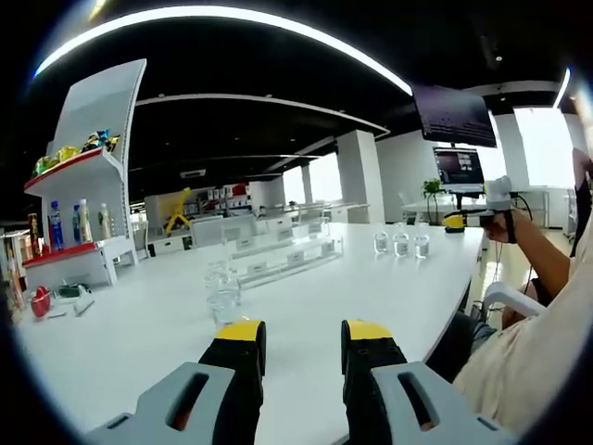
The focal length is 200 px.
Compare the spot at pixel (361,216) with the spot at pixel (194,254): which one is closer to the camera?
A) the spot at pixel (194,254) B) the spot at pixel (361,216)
A

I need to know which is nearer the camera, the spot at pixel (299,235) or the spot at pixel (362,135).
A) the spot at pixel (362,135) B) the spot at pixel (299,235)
B

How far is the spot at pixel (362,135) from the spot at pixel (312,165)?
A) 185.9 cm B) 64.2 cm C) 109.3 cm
A

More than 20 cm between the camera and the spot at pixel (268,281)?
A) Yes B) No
A

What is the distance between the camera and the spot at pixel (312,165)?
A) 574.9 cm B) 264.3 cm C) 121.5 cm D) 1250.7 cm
A

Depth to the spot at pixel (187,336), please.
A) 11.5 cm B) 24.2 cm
B

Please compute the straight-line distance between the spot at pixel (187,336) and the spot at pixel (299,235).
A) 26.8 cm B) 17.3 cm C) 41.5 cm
C

